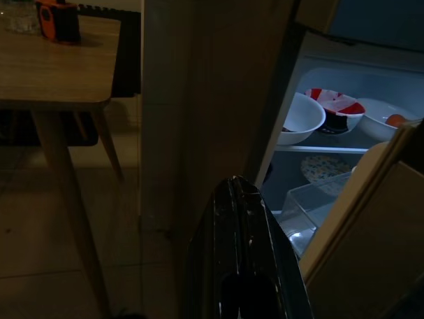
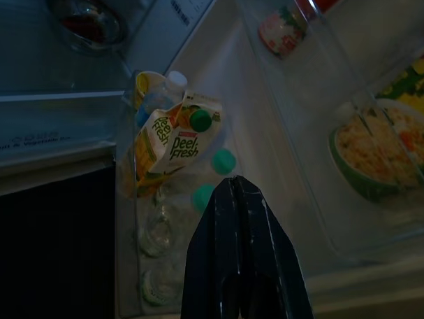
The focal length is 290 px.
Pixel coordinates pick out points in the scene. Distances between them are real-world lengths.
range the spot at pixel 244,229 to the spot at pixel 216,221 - 9 millimeters.
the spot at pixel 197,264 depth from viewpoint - 77 millimeters.
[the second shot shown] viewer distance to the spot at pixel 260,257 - 69 millimeters.
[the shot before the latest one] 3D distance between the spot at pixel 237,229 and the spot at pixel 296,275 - 18 millimeters.
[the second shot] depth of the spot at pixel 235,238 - 75 millimeters.
